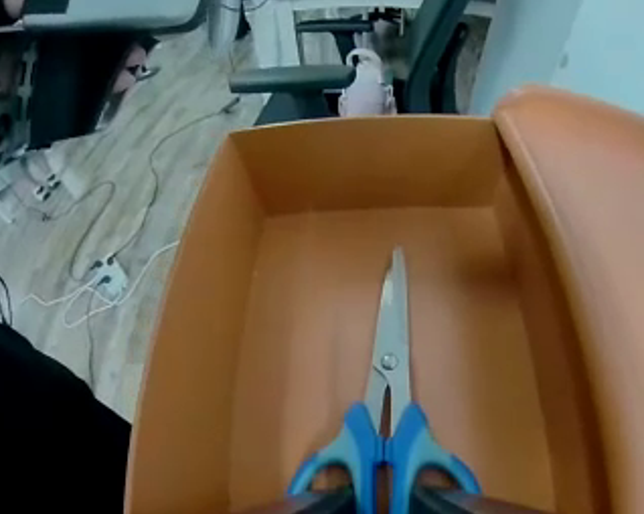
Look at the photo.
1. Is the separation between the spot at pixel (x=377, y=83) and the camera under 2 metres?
Yes.
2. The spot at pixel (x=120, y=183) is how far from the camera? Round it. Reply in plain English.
Looks like 1.8 metres.
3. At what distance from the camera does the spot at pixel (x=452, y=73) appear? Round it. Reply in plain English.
The spot at pixel (x=452, y=73) sits about 0.7 metres away.
